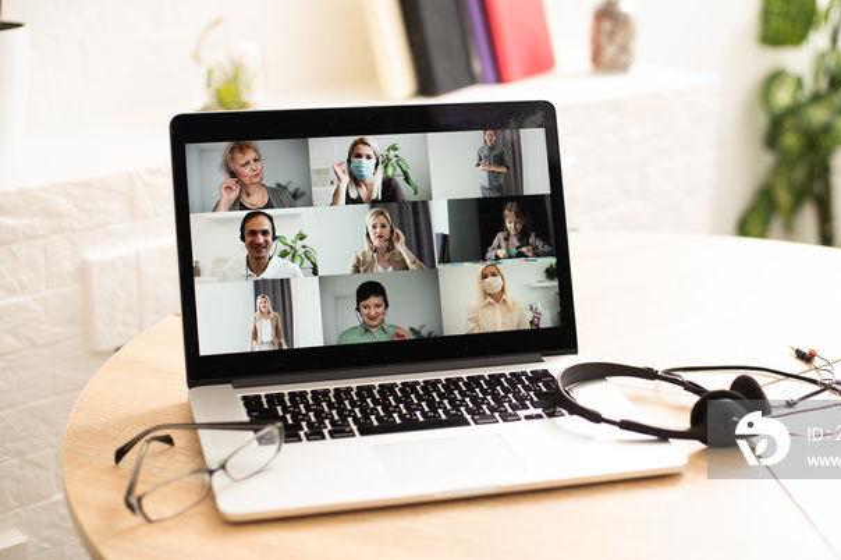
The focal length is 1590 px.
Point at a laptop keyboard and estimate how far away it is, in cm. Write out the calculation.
Pixel: (408, 406)
Endpoints: (249, 417), (553, 394)
Size in pixels = √((553 − 249)² + (417 − 394)²) = 305 px
Real size ≈ 24.6 cm
Distance from the camera = focal length × real size / size in pixels = 1590 × 24.6 / 305 = 128.2 cm
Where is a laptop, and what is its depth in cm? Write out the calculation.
Pixel: (387, 307)
Endpoints: (174, 123), (625, 478)
Size in pixels = √((625 − 174)² + (478 − 123)²) = 574 px
Real size ≈ 48.6 cm
Distance from the camera = focal length × real size / size in pixels = 1590 × 48.6 / 574 = 134.6 cm
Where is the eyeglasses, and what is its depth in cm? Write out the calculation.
Pixel: (198, 478)
Endpoints: (126, 496), (283, 433)
Size in pixels = √((283 − 126)² + (496 − 433)²) = 169 px
Real size ≈ 12.6 cm
Distance from the camera = focal length × real size / size in pixels = 1590 × 12.6 / 169 = 118.5 cm
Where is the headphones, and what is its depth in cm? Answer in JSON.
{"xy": [717, 403], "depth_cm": 124.6}
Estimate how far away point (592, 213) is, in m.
2.495
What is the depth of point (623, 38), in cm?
258.4
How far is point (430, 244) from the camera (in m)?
1.369
